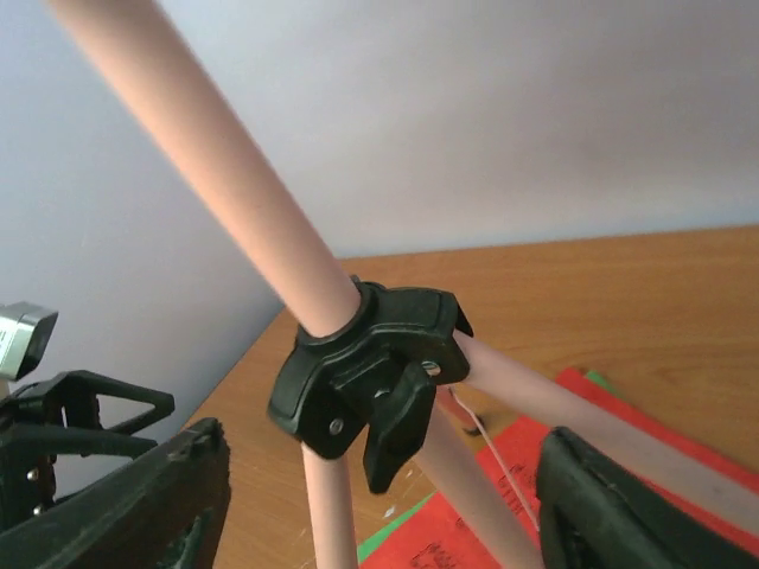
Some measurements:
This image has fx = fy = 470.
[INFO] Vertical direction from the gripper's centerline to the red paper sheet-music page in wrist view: Down.
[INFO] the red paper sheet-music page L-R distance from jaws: 4.0 cm right.
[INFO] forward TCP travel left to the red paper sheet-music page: 16.1 cm.
